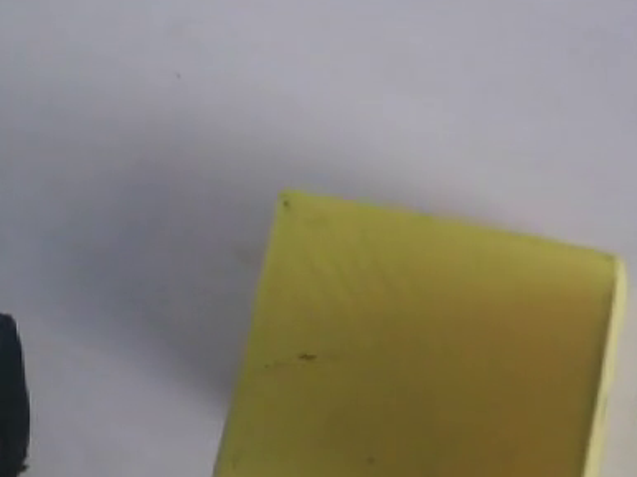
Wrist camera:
Q1. From the hand camera, give the yellow cube's vertical offset from the gripper centerline. Measure in cm. Use a full sentence.
A1. On the wrist cam picture, the yellow cube is away from where the fingers aim, vertically, by 1.5 cm down.

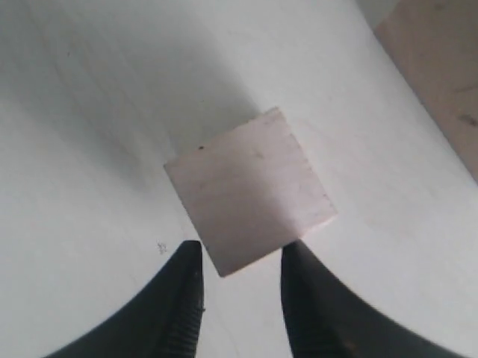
Q2. From the hand camera, give the large pale wooden cube's vertical offset from the gripper centerline. Measure in cm. Use a full sentence.
A2. On the wrist cam picture, the large pale wooden cube is away from where the fingers aim, vertically, by 2.6 cm up.

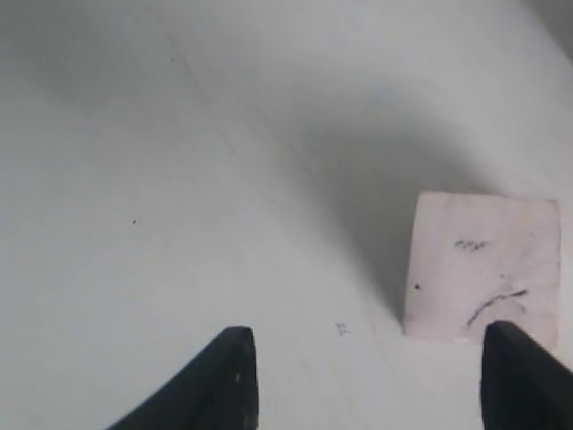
Q3. From the hand camera, give the large pale wooden cube's vertical offset from the gripper centerline. Measure in cm. Use a full sentence.
A3. On the wrist cam picture, the large pale wooden cube is away from where the fingers aim, vertically, by 0.8 cm up.

